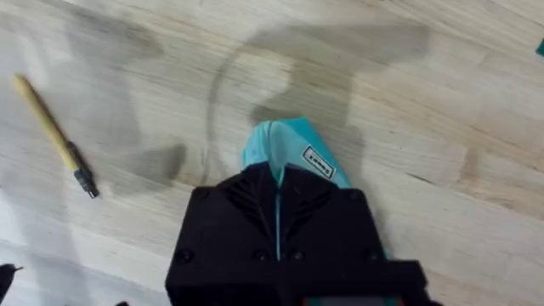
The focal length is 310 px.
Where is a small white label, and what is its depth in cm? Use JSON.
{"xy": [310, 155], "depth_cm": 23.2}
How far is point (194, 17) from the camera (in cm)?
29.6
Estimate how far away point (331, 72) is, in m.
0.300
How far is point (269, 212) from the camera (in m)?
0.155
